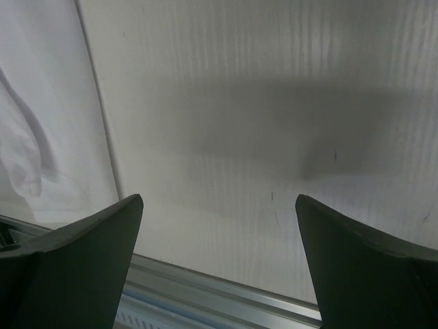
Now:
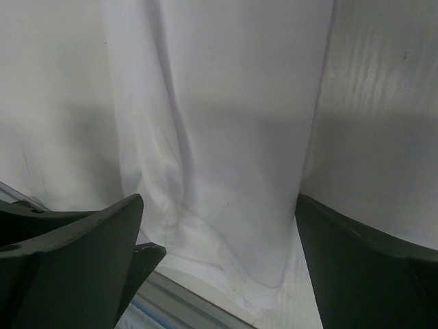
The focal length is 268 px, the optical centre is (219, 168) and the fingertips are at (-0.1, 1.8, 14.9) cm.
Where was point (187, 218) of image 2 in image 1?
[55, 177]
